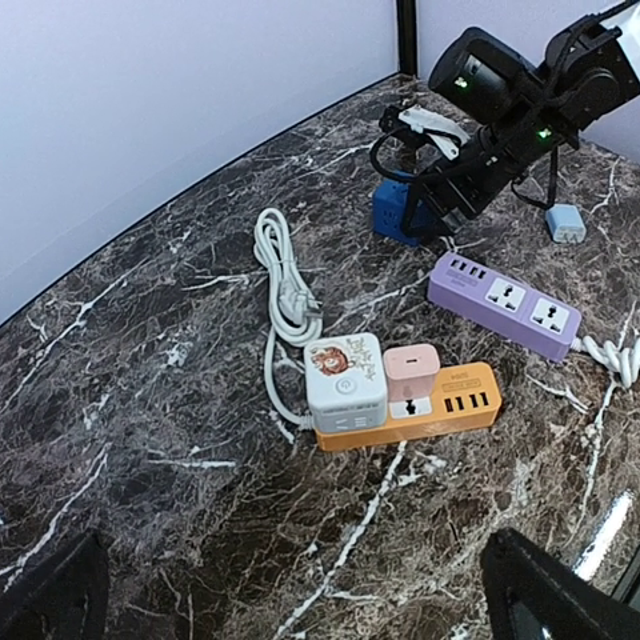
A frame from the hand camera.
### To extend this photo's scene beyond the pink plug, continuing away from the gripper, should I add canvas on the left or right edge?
Right

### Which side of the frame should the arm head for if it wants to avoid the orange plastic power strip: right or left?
Left

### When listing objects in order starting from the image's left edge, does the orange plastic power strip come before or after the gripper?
After

